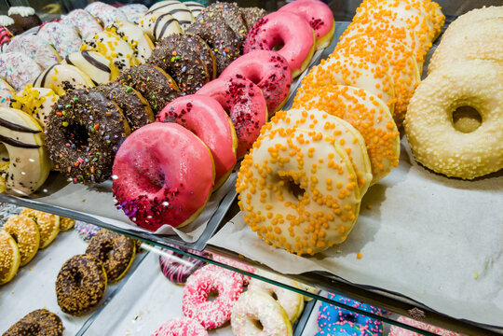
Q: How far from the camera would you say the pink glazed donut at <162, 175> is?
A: 15.3 in
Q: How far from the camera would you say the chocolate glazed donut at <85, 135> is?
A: 17.3 in
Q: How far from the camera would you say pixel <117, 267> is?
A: 20.5 in
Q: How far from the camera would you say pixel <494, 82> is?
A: 14.3 in
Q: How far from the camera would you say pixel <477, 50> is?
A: 15.7 in
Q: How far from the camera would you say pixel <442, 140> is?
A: 15.0 in
